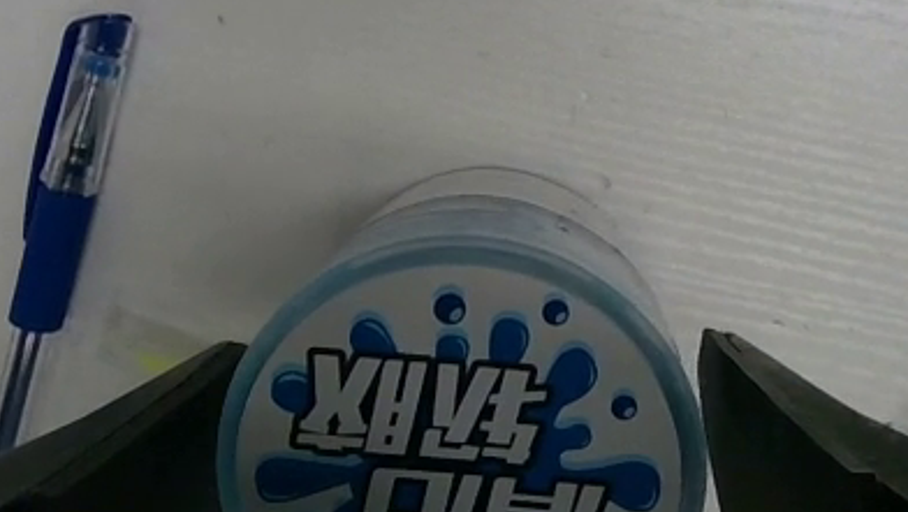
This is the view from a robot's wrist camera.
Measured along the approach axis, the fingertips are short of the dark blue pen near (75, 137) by 4.7 centimetres.
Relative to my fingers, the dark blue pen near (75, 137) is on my left.
